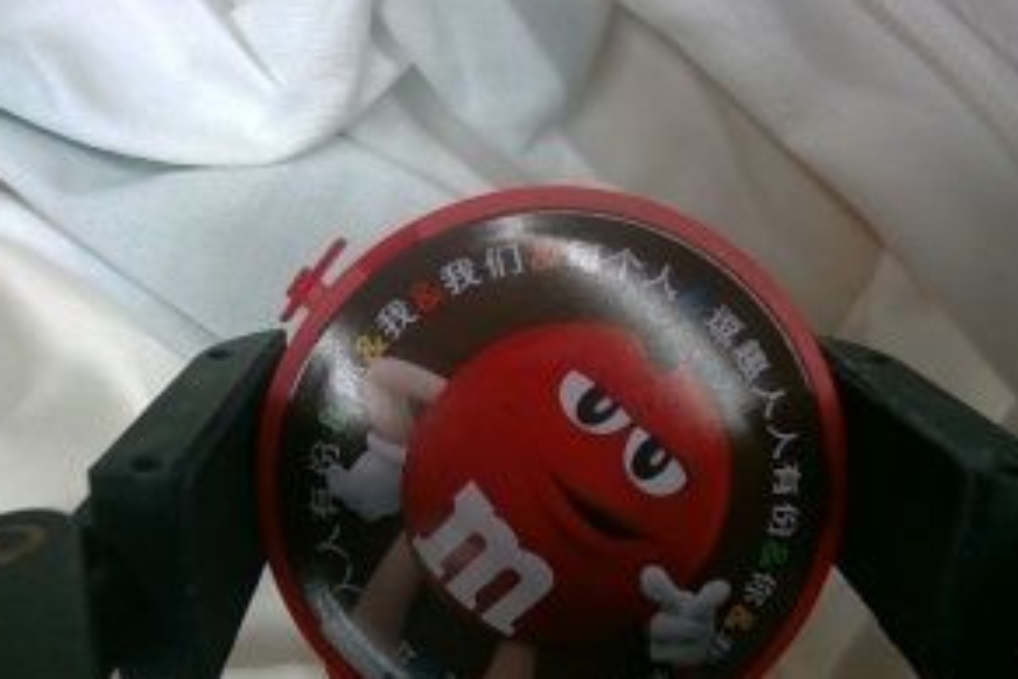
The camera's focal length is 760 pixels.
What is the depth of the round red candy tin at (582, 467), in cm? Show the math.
Actual size ~ 5.4 cm
Endpoints: (260, 467), (841, 467)
Size in pixels = 841 - 260 = 581 px
Distance = focal length * actual size / size in pixels = 760 * 5.4 / 581 = 7.1 cm
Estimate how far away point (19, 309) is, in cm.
15.4
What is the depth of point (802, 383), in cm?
6.8
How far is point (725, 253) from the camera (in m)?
0.069
